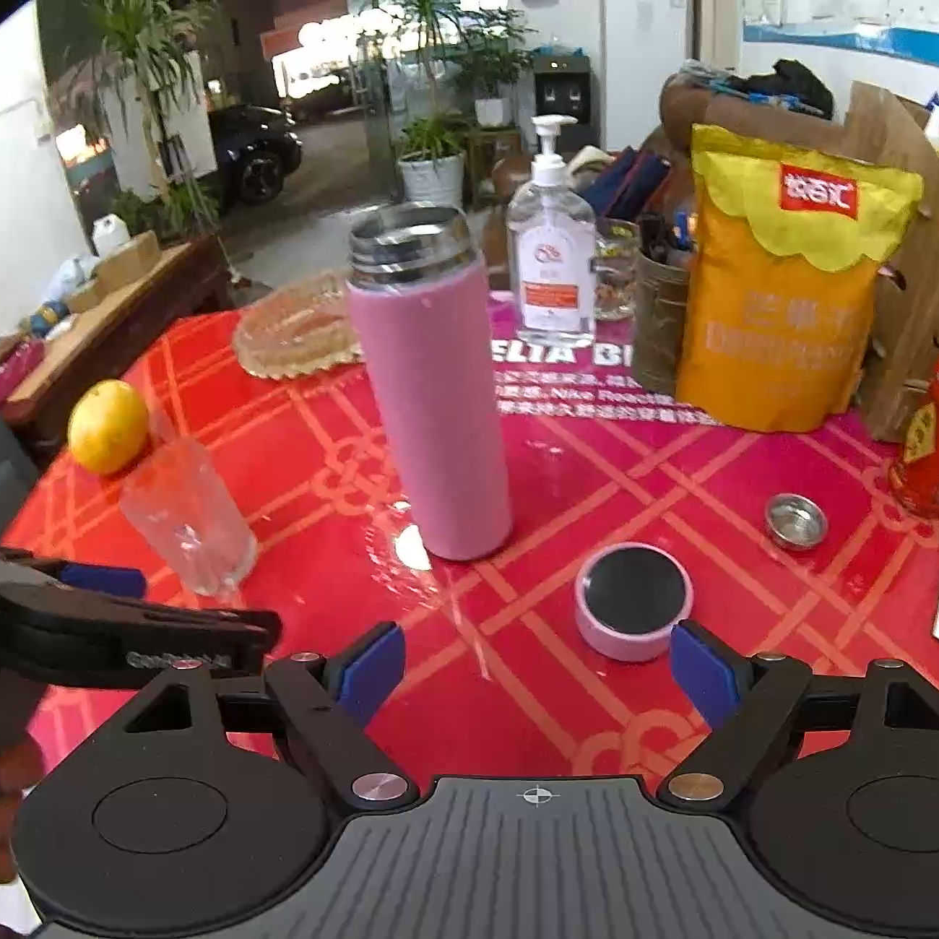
Is the right half of the image free of the yellow snack bag at pixel column 797, row 230?
=> no
If the two vertical halves of the frame changed places, would the yellow snack bag at pixel column 797, row 230 be found to the right of the centre line?
=> no
